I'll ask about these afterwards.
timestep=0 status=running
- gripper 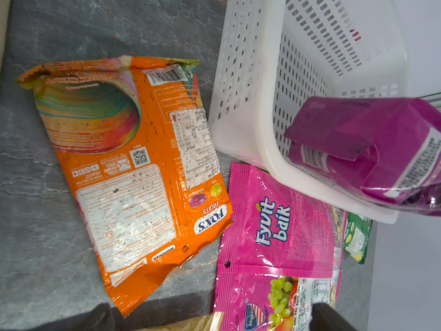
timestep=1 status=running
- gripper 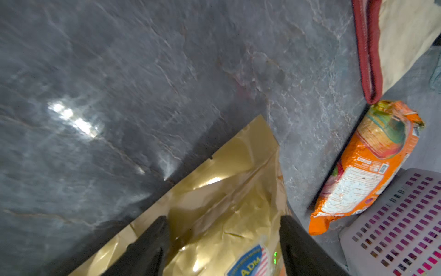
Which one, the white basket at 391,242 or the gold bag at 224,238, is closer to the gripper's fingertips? The gold bag
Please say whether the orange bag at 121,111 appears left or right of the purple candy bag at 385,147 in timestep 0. Left
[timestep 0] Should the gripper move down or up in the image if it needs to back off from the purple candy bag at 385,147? Down
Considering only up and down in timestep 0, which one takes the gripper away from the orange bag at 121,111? Down
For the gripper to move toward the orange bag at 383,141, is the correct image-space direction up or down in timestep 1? Up
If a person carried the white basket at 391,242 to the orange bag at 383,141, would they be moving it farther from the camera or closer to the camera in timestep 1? Closer
